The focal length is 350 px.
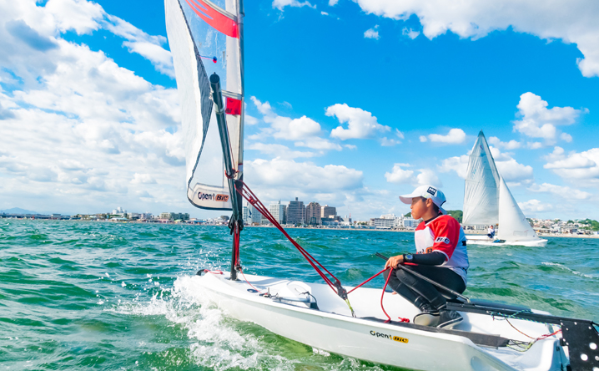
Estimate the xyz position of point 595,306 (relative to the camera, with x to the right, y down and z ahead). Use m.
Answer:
(5.17, 2.11, 6.17)

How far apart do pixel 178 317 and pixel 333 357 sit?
7.89ft

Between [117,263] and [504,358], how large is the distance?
8658mm

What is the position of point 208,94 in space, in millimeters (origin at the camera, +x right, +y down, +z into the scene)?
(-1107, -1116, 4256)

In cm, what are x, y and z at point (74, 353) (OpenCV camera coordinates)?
(-217, 162, 338)

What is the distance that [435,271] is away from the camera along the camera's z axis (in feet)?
11.4

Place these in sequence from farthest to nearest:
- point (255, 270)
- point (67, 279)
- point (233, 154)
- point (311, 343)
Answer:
point (255, 270)
point (67, 279)
point (233, 154)
point (311, 343)

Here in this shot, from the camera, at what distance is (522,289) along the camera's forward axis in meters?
7.36

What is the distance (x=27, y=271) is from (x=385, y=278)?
715cm

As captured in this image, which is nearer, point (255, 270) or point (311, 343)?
point (311, 343)

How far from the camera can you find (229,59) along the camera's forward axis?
4823 millimetres

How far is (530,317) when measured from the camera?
298 cm

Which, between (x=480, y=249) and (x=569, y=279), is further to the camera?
(x=480, y=249)

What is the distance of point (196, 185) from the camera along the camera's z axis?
15.0 ft

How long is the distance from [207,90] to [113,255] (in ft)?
27.4

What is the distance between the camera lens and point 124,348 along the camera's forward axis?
3.62m

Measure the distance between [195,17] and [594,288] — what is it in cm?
985

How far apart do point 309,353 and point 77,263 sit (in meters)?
7.40

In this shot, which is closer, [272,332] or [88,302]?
[272,332]

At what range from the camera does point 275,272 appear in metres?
8.66

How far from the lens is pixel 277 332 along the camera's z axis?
3951mm

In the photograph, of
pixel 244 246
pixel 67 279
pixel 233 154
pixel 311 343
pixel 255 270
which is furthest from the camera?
pixel 244 246

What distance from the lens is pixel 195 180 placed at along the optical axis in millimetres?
4564
